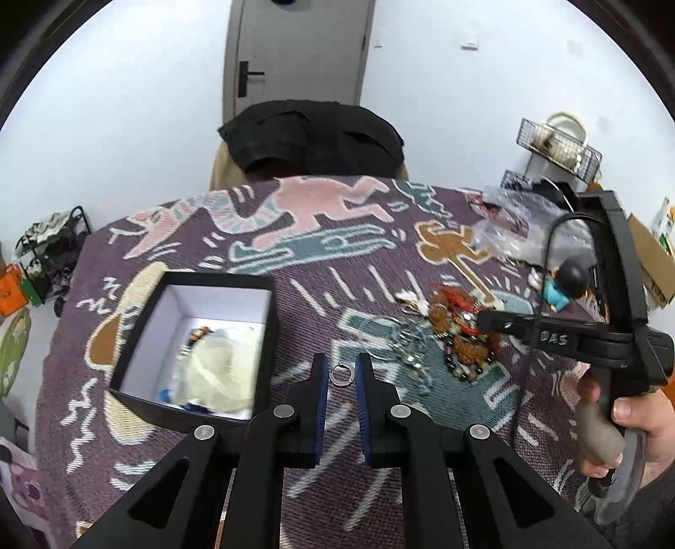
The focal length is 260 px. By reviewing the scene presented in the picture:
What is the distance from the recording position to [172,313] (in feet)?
0.651

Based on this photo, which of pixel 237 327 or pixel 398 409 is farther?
pixel 237 327

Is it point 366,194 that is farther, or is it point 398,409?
point 366,194

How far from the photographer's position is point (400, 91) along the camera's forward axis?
1.064 meters

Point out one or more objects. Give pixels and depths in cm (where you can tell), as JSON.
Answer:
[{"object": "small silver ring", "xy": [343, 375]}, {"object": "black garment", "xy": [312, 139], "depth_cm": 55.1}, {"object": "open black box", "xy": [139, 333], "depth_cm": 14.9}]

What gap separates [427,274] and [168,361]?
0.992ft

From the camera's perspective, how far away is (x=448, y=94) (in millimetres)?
824

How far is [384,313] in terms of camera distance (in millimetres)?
259

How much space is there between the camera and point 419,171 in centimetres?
116.8

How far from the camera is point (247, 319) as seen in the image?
225 millimetres

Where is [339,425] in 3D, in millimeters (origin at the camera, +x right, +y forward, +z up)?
(0, 174, -96)

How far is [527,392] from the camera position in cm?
19.7

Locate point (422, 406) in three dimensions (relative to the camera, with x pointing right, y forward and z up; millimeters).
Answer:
(66, 189, -91)

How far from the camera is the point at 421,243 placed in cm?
36.6

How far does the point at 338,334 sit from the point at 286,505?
153 millimetres

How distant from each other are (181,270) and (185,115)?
1379 millimetres

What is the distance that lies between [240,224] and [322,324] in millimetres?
213

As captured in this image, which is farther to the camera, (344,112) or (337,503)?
(344,112)
